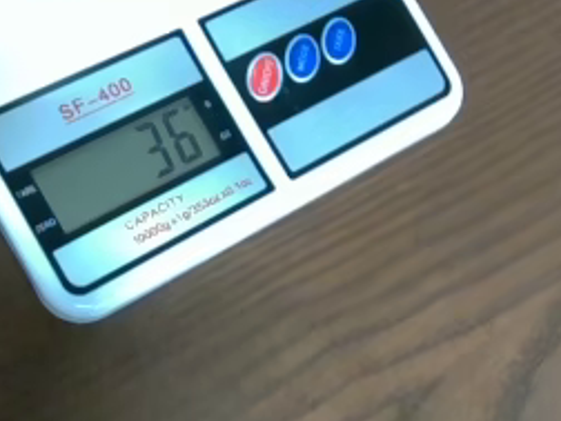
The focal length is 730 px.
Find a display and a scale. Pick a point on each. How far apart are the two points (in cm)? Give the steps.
Display: pixel (161, 145), depth ≈ 20.4 cm
Scale: pixel (172, 50), depth ≈ 21.0 cm
Offset in the image plane ≈ 2.9 cm
Depth offset = 21.0 - 20.4 = 0.6 cm
Total distance = sqrt(offset in the image plane^2 + depth offset^2) = sqrt(2.9^2 + 0.6^2) = 3.0 cm
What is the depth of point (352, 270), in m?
0.222
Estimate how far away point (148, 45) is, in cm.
20.9
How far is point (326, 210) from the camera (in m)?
0.226
